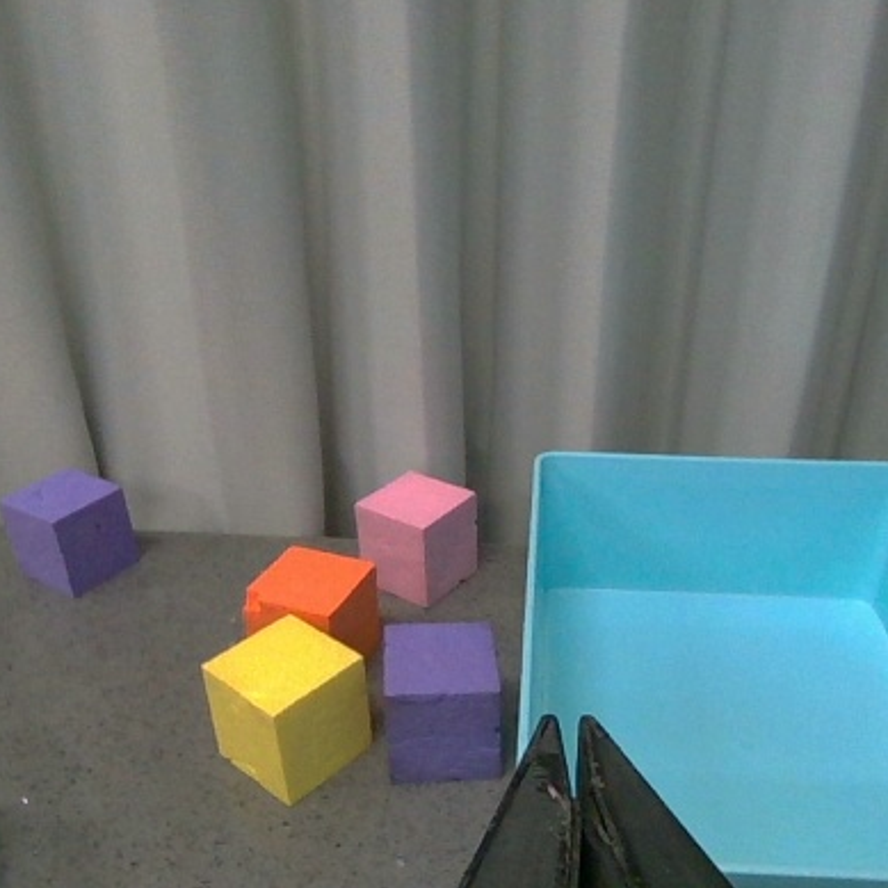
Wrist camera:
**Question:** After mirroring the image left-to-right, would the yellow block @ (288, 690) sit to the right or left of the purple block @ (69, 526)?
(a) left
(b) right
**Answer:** a

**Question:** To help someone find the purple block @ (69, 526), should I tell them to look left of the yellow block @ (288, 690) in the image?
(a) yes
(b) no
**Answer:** a

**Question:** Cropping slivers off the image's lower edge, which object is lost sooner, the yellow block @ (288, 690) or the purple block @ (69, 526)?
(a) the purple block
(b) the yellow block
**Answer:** b

